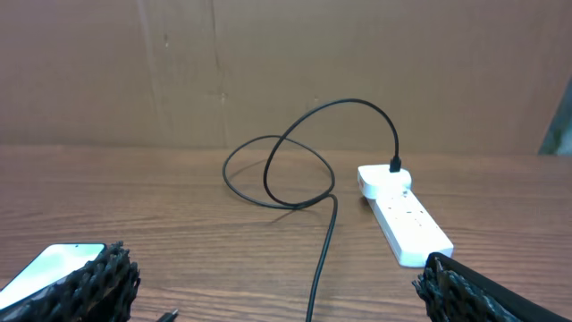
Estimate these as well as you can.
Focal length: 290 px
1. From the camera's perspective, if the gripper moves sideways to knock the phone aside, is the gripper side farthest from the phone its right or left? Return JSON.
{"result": "right"}
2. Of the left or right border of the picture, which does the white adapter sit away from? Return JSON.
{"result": "left"}
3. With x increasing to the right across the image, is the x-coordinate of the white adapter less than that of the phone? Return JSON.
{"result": "no"}
